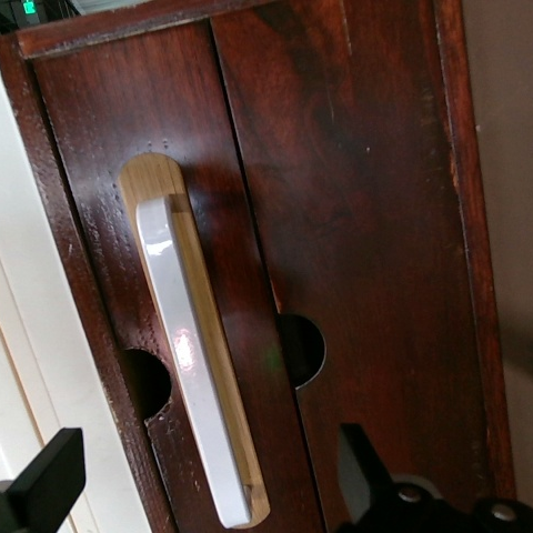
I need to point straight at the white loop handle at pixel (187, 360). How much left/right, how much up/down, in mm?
left 11; up 10
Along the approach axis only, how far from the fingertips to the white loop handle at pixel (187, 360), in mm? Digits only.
26
